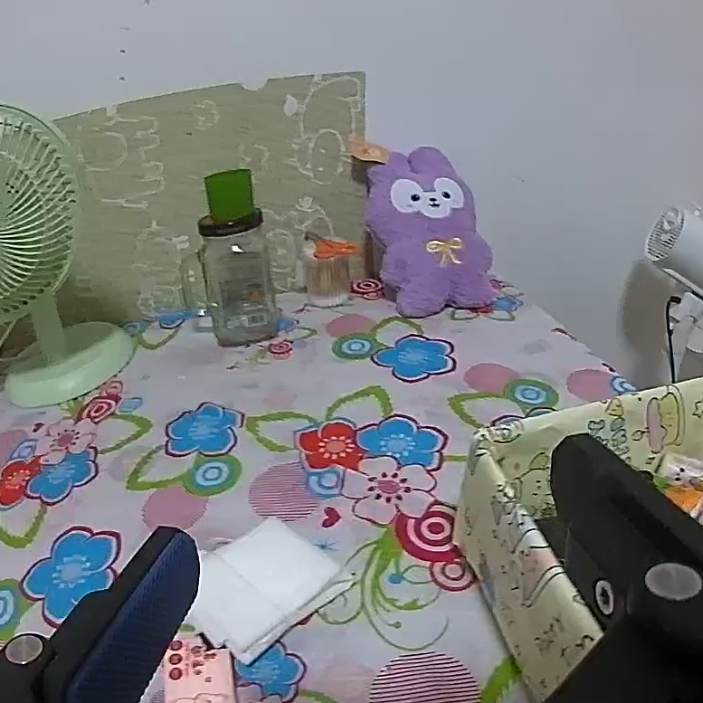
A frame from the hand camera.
[request] If the length of the white cloth seen at (265, 580) is found by multiplying the length of the purple plush by some factor, would a factor smaller than 1 be wrong?
A) no B) yes
[reply] A)
[request] Held at the same distance in front of a wrist camera, which would block more of the view, the white cloth seen at (265, 580) or the purple plush?
A) the white cloth B) the purple plush
[reply] B)
